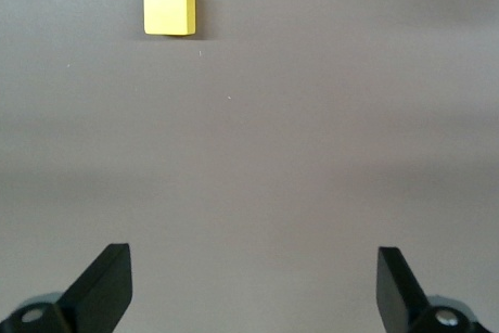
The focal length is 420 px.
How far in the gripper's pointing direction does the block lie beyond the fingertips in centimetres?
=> Around 32.7 centimeters.
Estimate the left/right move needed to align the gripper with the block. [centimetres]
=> 11.8 centimeters to the left.
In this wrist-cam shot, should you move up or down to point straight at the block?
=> Up.
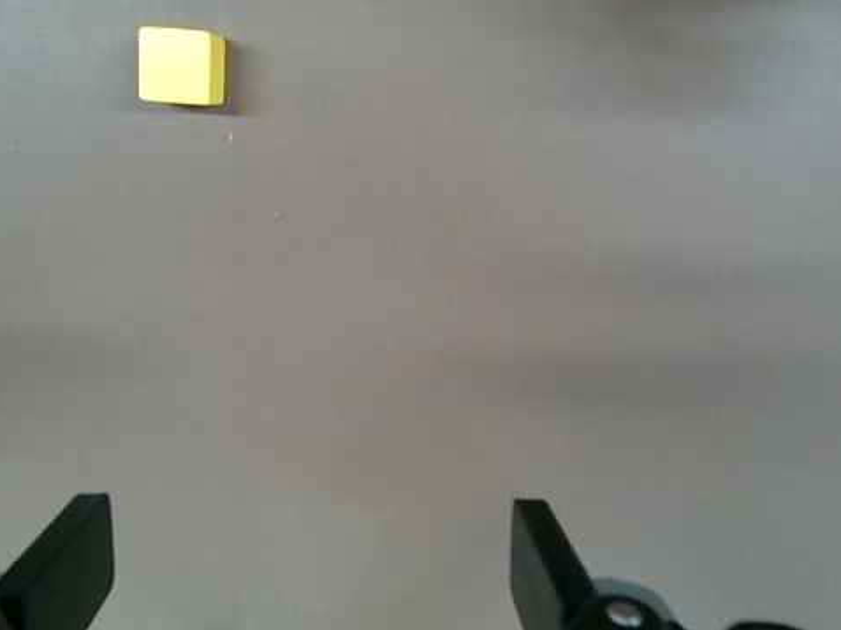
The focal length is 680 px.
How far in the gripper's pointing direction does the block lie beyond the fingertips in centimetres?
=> Around 31.6 centimeters.
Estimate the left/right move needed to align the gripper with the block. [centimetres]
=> 11.0 centimeters to the left.
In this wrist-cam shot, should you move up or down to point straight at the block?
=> Up.
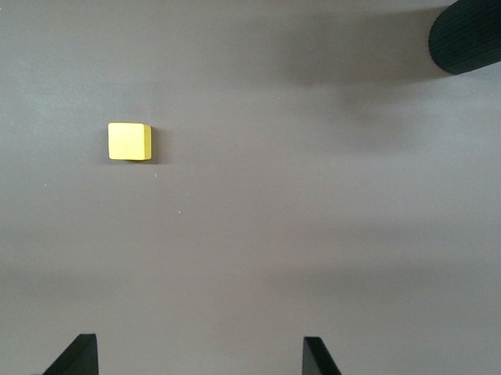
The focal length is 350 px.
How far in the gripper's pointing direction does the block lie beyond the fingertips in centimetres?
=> Around 32.7 centimeters.
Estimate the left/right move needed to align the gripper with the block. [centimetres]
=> 11.8 centimeters to the left.
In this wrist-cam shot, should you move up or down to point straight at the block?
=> Up.
